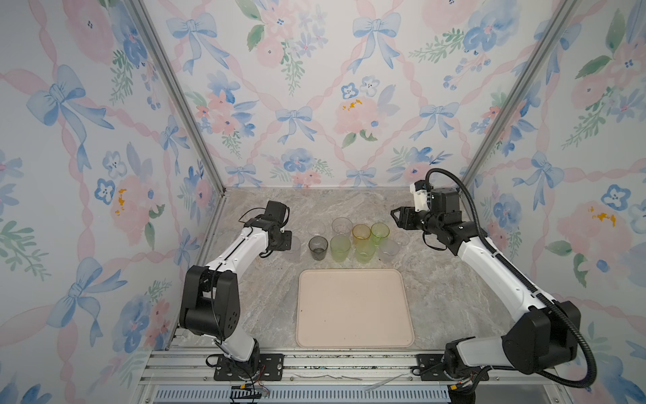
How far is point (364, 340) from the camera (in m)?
0.806
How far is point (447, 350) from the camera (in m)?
0.681
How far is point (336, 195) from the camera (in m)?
1.234
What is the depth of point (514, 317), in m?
0.459
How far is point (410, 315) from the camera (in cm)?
85.4
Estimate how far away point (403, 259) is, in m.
1.003
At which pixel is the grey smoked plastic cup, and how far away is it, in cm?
(318, 246), 104.2 cm
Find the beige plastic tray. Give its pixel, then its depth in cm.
(338, 308), 86.9 cm
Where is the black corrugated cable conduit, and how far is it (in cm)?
(515, 269), 48.0 cm
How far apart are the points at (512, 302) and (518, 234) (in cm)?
58.4
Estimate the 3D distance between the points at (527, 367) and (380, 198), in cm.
86.3
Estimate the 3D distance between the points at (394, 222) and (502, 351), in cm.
68.6
